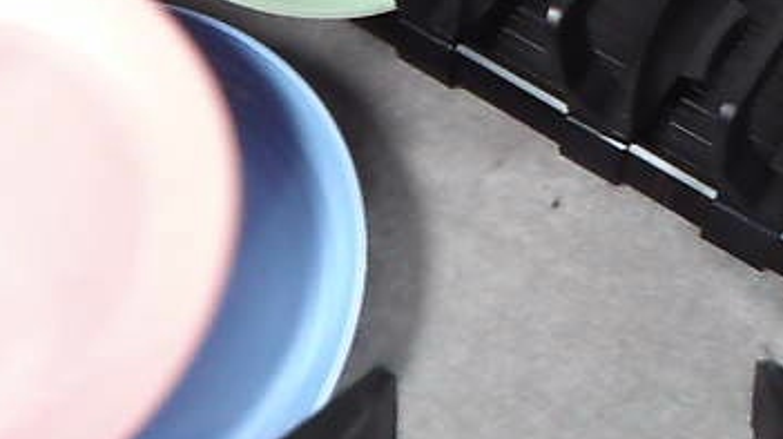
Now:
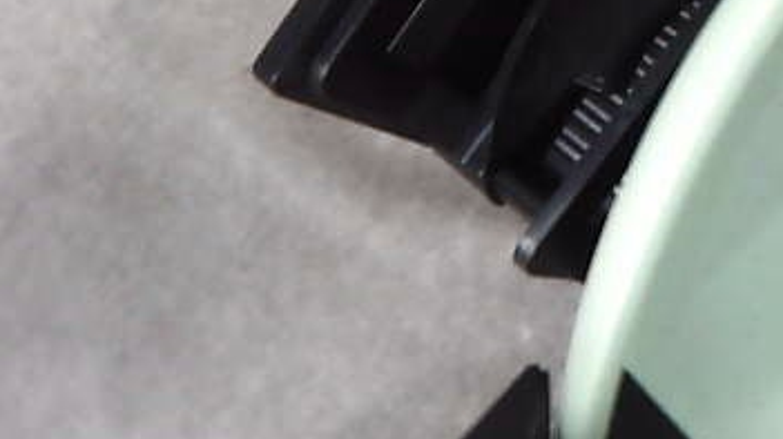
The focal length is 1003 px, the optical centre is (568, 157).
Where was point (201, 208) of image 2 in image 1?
out of view
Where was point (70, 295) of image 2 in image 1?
out of view
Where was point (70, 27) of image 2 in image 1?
out of view
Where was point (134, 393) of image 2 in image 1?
out of view
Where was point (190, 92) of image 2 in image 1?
out of view
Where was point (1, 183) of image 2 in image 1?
out of view
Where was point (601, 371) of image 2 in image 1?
moved
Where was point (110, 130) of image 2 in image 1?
out of view
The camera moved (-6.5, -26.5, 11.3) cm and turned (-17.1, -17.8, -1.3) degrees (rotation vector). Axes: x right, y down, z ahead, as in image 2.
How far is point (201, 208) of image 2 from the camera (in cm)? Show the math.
Match in image 1: out of view, so can't triangulate
Depth by eye ≈ 31.8 cm
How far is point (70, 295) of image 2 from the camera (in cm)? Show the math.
Match in image 1: out of view, so can't triangulate
Depth by eye ≈ 33.2 cm
